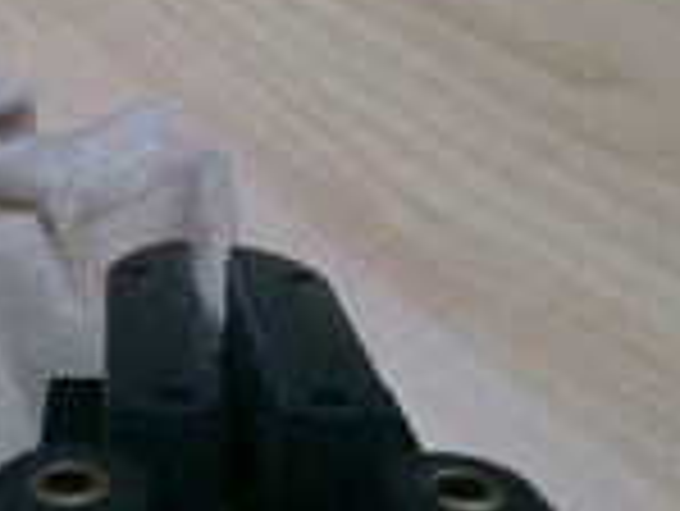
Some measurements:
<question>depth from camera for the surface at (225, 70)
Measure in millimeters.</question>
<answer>around 198mm</answer>
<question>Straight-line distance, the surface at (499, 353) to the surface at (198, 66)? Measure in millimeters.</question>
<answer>around 80mm</answer>
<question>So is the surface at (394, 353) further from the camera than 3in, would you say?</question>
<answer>yes</answer>
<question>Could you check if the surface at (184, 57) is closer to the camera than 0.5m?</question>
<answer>yes</answer>
